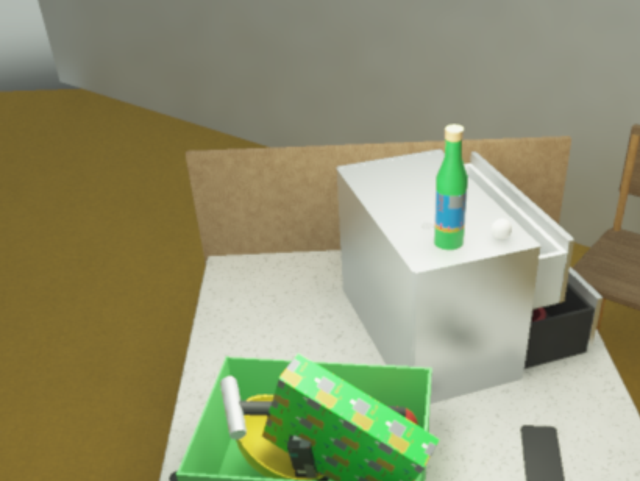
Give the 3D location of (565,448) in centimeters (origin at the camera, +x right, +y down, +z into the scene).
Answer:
(48.4, 41.0, 139.1)

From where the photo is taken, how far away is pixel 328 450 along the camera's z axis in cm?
119.6

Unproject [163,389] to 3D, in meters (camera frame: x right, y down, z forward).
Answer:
(-0.573, 0.548, 2.717)

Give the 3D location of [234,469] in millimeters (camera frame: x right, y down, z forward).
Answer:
(-165, 441, 1405)

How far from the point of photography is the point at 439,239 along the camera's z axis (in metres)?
1.401

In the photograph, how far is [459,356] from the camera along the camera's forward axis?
148.2 centimetres

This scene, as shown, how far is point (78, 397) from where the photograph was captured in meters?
2.710

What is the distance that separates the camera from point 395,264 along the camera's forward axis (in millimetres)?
1439

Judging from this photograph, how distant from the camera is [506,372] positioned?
154.7 cm

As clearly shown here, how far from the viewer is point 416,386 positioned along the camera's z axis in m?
1.397

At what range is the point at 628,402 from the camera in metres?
1.490

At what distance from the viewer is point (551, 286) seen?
1486mm
